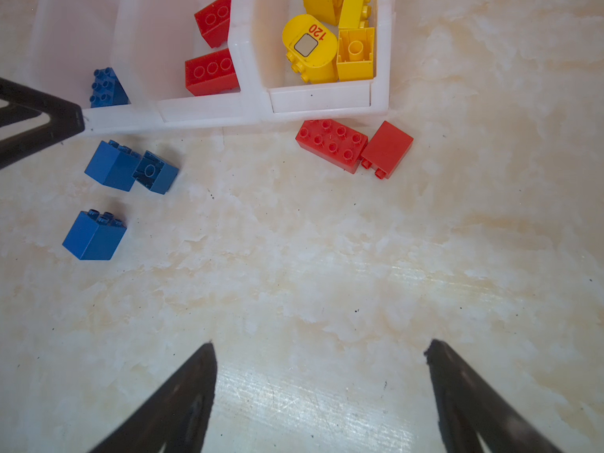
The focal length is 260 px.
Prompt: If the photo is rotated 180 degrees, on which side of the lone blue brick at x=94, y=236 does the oblong red brick at x=330, y=144 appear, right or left?
Response: Left

Prompt: Which of the oblong red brick at x=330, y=144 or the lone blue brick at x=94, y=236 would come nearer the other if slid leftward in the camera's view?
Response: The oblong red brick

